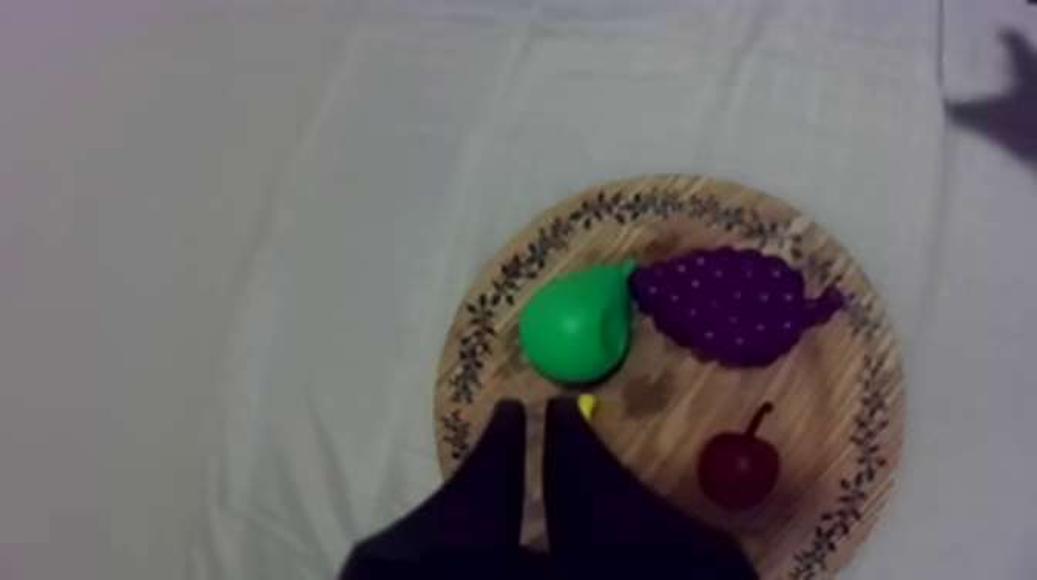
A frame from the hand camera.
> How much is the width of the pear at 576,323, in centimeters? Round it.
about 7 centimeters
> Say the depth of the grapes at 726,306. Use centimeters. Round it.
about 34 centimeters
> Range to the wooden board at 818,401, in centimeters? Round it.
about 35 centimeters
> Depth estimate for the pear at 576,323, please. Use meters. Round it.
about 0.36 meters
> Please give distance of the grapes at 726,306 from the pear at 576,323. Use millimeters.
about 91 millimeters
